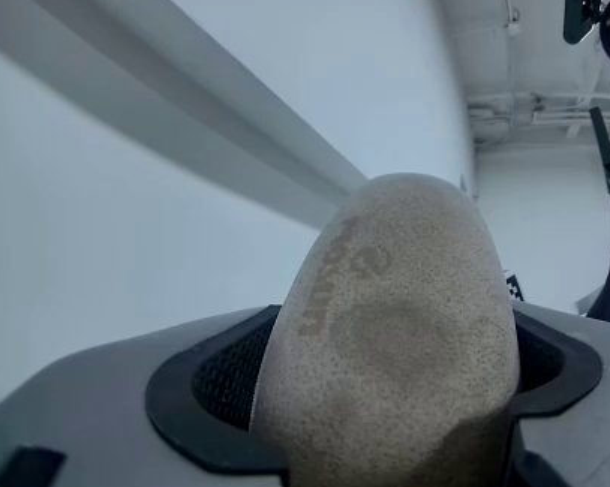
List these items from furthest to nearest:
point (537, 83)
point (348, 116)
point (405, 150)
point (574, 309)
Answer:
point (574, 309) > point (537, 83) > point (405, 150) > point (348, 116)

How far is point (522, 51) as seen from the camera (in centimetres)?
94.0

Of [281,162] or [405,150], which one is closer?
[281,162]

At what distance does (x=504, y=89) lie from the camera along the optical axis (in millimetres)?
1277

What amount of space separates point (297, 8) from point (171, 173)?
16.88 inches

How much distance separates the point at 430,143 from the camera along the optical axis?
965 mm

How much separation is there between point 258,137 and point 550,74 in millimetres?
2827

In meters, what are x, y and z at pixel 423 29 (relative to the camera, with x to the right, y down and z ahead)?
(0.544, -1.123, 0.737)

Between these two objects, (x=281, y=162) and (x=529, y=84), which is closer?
(x=281, y=162)

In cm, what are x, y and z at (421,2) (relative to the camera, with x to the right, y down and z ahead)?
(53.2, -130.6, 67.8)

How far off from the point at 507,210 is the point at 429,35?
7.435 ft

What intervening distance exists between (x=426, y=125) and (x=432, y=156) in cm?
19.1

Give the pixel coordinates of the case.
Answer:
(396,355)

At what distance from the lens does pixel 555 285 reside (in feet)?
4.903

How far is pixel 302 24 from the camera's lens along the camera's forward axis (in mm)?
350

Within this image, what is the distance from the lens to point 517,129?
172.2 cm

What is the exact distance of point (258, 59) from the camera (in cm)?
32.3

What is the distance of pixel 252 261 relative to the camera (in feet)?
2.059
